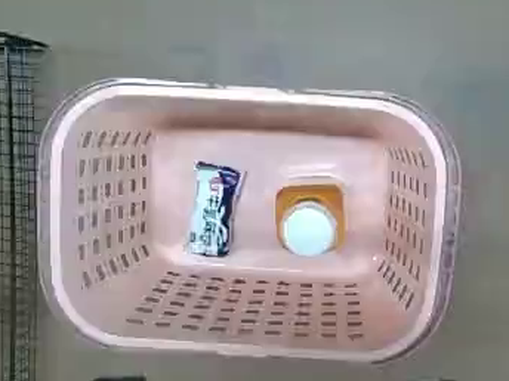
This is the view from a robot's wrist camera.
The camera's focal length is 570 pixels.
- Standing equally far from each, which of the pink basket at (123, 143) or the small whitish packet at (218, 183) would call for the longer focal length to fill the shot?
= the small whitish packet
- If the length of the pink basket at (123, 143) is found by multiplying the length of the small whitish packet at (218, 183) by some factor, would a factor bigger than 1 be wrong?
= no
